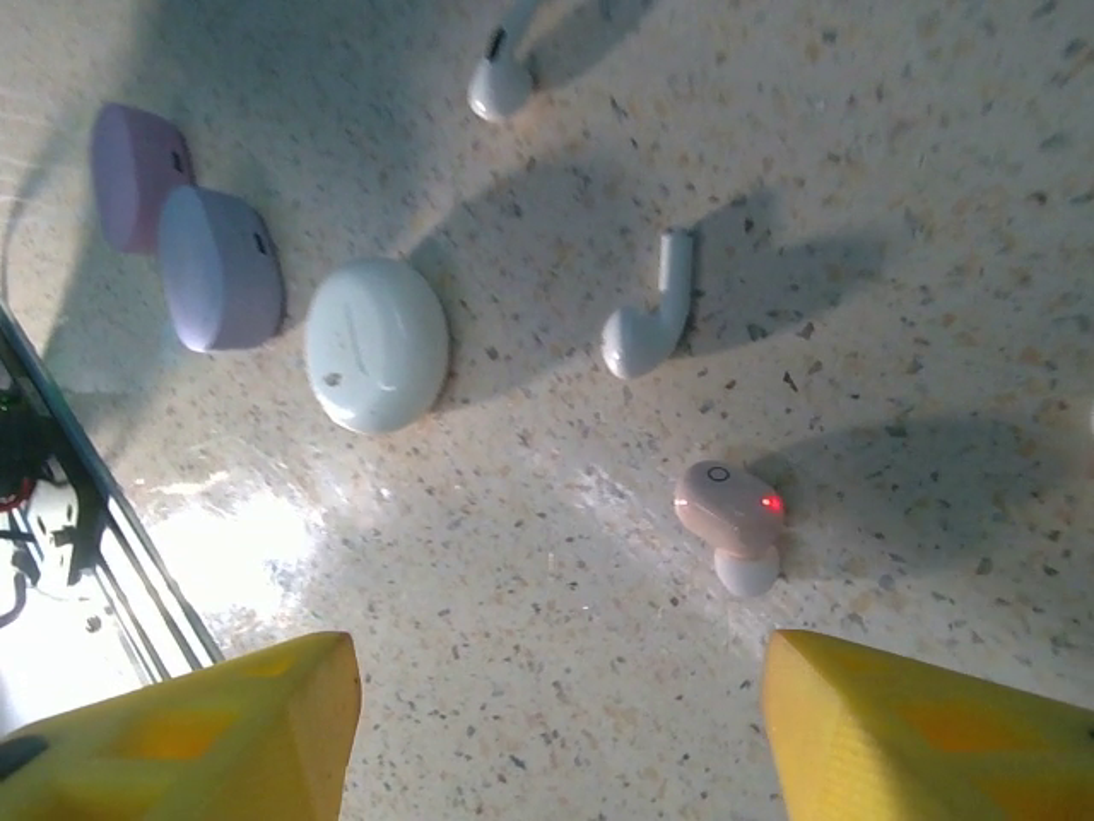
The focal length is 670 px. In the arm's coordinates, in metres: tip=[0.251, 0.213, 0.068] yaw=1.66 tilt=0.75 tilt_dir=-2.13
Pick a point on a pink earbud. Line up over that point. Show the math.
Pink earbud: pixel (730, 513)
Spot straight below the gripper: (711, 581)
Offset right in the picture ~ 0.006 m
Offset up in the picture ~ 0.015 m
Picture right, in the arm's axes = (cos(yaw), sin(yaw)) = (cos(1.66), sin(1.66)) = (-0.089, 0.996)
Picture up, in the arm's axes = (-sin(yaw), cos(yaw)) = (-0.996, -0.089)
Move = offset right * picture right + offset up * picture up = 0.006 * (-0.089, 0.996) + 0.015 * (-0.996, -0.089) = (-0.015, 0.005) m
Target = tip + move = (0.251, 0.213) + (-0.015, 0.005) = (0.236, 0.218) m
Length of the move = sqrt((-0.015)**2 + 0.005**2) = 0.016 m
Lined up before the move (within 0.02 m)? 0.016 < 0.02, so yes
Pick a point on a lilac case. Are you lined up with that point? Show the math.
Lilac case: pixel (219, 267)
Spot straight below the gripper: (711, 581)
Offset right in the picture ~ -0.161 m
Offset up in the picture ~ 0.081 m
Picture right, in the arm's axes = (cos(yaw), sin(yaw)) = (cos(1.66), sin(1.66)) = (-0.089, 0.996)
Picture up, in the arm's axes = (-sin(yaw), cos(yaw)) = (-0.996, -0.089)
Move = offset right * picture right + offset up * picture up = -0.161 * (-0.089, 0.996) + 0.081 * (-0.996, -0.089) = (-0.066, -0.168) m
Target = tip + move = (0.251, 0.213) + (-0.066, -0.168) = (0.185, 0.045) m
Length of the move = sqrt((-0.066)**2 + (-0.168)**2) = 0.180 m
Lined up (within 0.02 m)? 0.180 >= 0.02, so no
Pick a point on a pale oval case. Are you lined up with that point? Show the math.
Pale oval case: pixel (375, 344)
Spot straight below the gripper: (711, 581)
Offset right in the picture ~ -0.087 m
Offset up in the picture ~ 0.052 m
Picture right, in the arm's axes = (cos(yaw), sin(yaw)) = (cos(1.66), sin(1.66)) = (-0.089, 0.996)
Picture up, in the arm's axes = (-sin(yaw), cos(yaw)) = (-0.996, -0.089)
Move = offset right * picture right + offset up * picture up = -0.087 * (-0.089, 0.996) + 0.052 * (-0.996, -0.089) = (-0.044, -0.091) m
Target = tip + move = (0.251, 0.213) + (-0.044, -0.091) = (0.207, 0.122) m
Length of the move = sqrt((-0.044)**2 + (-0.091)**2) = 0.101 m
Lined up (within 0.02 m)? 0.101 >= 0.02, so no
